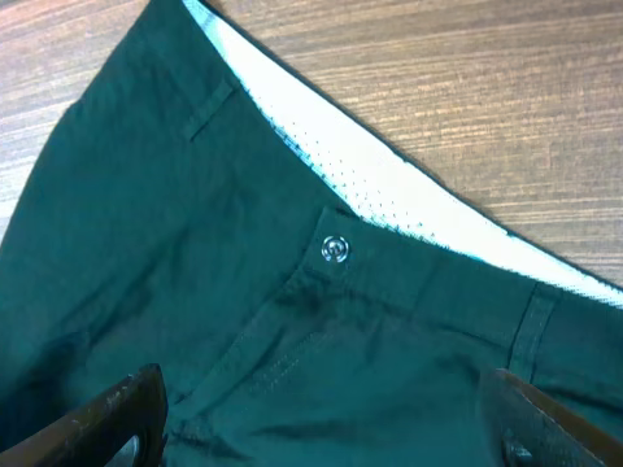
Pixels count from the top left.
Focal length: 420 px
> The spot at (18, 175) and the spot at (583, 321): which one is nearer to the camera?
The spot at (583, 321)
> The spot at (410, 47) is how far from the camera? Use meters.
0.240 meters
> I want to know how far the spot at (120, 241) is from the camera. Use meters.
0.297 meters
